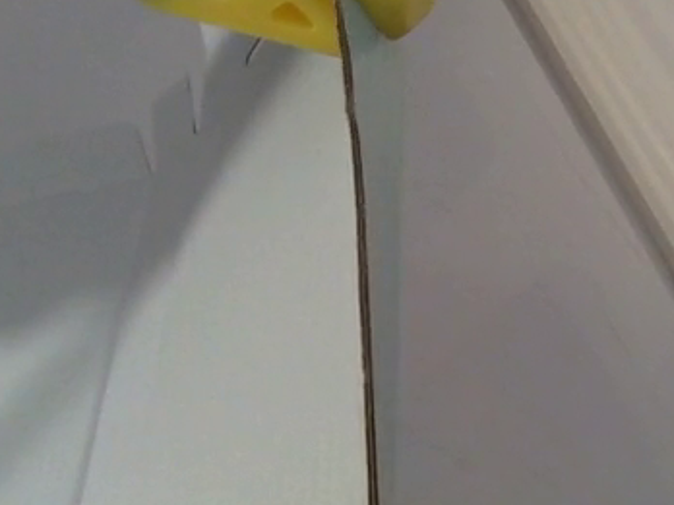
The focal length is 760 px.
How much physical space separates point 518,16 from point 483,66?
0.097 m

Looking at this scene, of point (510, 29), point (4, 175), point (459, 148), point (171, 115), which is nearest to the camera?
point (4, 175)

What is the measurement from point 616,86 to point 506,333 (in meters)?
0.260

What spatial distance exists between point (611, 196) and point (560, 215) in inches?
2.40

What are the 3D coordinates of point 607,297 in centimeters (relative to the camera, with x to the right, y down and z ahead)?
(18.5, 3.0, 51.1)

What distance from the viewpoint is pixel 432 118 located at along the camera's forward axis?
54.2 centimetres

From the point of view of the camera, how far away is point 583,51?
0.631 m

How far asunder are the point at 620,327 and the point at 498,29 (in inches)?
10.73

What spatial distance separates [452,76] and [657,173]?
17.4 centimetres

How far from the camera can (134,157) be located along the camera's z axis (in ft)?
1.406

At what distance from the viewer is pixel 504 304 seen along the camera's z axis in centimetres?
47.3

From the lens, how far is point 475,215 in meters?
0.506

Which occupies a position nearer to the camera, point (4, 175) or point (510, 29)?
point (4, 175)

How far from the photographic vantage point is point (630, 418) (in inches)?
18.15

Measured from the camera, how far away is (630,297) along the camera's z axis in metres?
0.520

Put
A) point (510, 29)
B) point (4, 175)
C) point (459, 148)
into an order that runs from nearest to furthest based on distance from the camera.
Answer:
point (4, 175)
point (459, 148)
point (510, 29)

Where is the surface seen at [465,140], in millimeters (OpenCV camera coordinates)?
(91, -79, 542)

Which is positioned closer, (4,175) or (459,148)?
(4,175)

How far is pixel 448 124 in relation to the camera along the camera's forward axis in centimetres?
54.5

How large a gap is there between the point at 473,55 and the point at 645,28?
130mm

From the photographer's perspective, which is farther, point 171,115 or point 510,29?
point 510,29

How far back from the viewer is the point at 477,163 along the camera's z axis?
1.748ft

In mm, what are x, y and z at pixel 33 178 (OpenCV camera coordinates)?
(-154, -37, 398)
